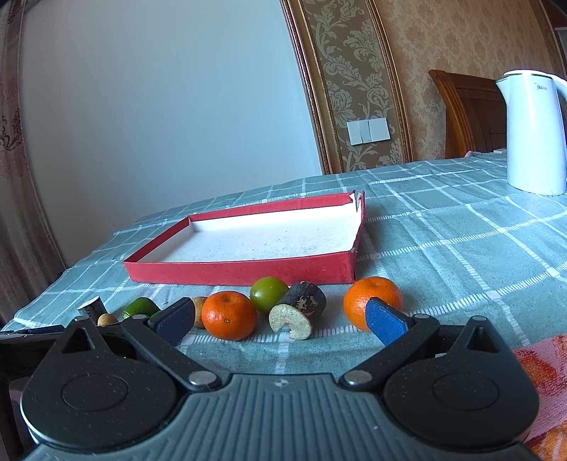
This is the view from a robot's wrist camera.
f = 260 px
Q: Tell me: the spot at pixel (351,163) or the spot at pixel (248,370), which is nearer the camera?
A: The spot at pixel (248,370)
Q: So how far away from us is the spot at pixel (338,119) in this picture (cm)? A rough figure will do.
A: Around 89 cm
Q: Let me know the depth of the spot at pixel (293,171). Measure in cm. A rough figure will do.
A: Around 99 cm
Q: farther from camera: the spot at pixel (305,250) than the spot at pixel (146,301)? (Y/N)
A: Y
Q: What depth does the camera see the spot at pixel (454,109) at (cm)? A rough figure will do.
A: Around 88 cm
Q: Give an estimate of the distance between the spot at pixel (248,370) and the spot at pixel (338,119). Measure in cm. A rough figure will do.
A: Around 92 cm
